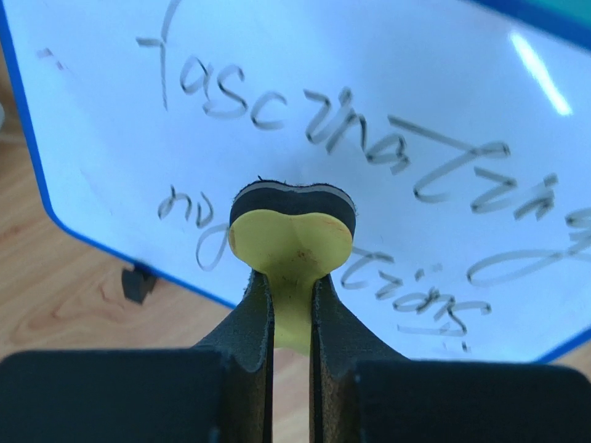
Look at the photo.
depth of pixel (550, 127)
Approximately 138mm.
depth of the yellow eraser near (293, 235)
Approximately 117mm.
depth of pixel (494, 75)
Approximately 133mm.
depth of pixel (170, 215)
Approximately 231mm.
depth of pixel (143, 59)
Approximately 174mm.
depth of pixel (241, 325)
Approximately 92mm.
